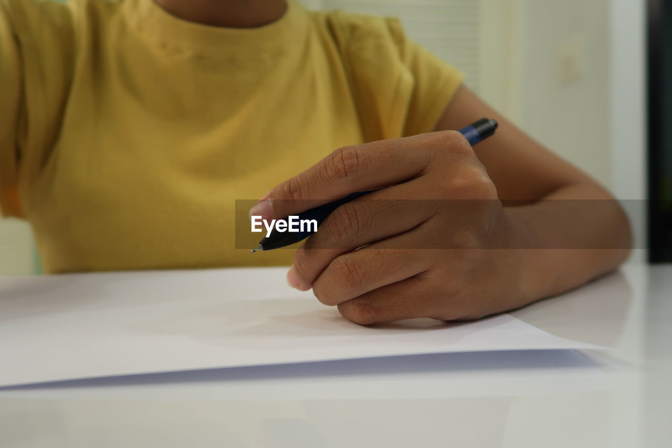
* **depth to the pen located at 326,209:** 0.31 m.
* **pixel 495,266 depth (from camera):** 0.33 m.
* **farther from camera (pixel 140,377 vs pixel 360,163):** Pixel 360,163.
